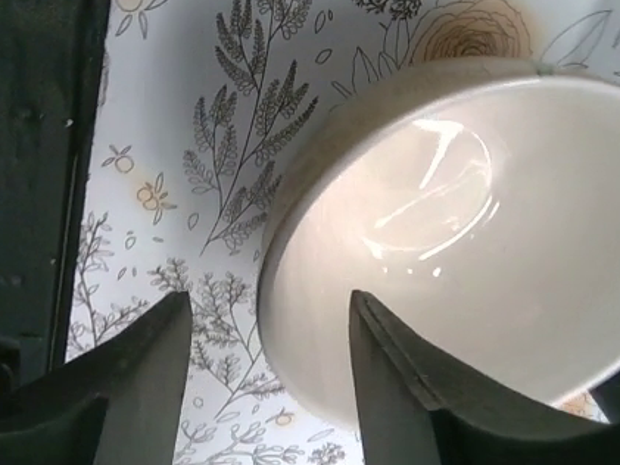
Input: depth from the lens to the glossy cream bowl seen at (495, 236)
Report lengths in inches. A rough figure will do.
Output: 8
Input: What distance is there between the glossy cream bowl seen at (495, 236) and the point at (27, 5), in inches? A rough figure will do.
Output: 7
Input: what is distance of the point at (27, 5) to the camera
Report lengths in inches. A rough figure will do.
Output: 6
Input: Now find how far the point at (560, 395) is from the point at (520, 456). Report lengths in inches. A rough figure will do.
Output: 6
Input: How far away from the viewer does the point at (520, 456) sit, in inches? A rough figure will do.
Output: 2
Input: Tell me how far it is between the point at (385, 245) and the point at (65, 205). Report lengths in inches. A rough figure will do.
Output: 4
